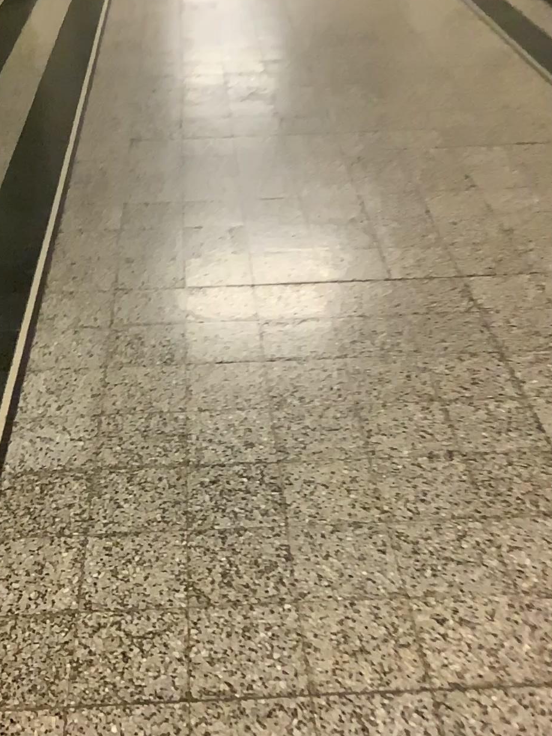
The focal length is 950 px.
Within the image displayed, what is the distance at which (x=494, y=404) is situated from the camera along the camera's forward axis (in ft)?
7.38

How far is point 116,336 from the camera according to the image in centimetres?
246

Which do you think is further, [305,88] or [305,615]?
[305,88]

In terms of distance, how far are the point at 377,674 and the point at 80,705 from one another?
0.49m

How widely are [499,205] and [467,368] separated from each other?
97cm

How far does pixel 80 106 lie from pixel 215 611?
2771 millimetres

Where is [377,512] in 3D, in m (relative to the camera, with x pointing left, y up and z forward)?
(-0.20, -0.29, 1.93)

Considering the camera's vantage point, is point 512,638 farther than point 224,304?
No

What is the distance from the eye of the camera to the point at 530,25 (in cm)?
493

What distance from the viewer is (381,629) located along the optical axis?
5.52 feet

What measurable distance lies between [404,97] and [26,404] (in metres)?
2.46

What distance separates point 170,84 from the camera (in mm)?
4160

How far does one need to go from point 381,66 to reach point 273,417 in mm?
2713

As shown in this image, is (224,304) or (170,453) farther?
(224,304)

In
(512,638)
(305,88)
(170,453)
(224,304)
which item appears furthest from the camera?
(305,88)

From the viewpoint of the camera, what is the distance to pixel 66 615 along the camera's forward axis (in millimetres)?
1689

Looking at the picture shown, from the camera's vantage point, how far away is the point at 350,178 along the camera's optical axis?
3323 millimetres

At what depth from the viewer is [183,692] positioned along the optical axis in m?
1.56

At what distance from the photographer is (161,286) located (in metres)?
2.68

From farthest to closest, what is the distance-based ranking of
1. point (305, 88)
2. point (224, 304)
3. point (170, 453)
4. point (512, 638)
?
point (305, 88) → point (224, 304) → point (170, 453) → point (512, 638)

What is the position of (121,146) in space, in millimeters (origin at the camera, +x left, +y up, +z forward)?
(580, 825, 3544)

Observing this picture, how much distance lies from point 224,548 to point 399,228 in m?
1.49

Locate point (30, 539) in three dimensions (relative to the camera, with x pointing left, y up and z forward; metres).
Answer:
(0.48, -0.34, 1.85)
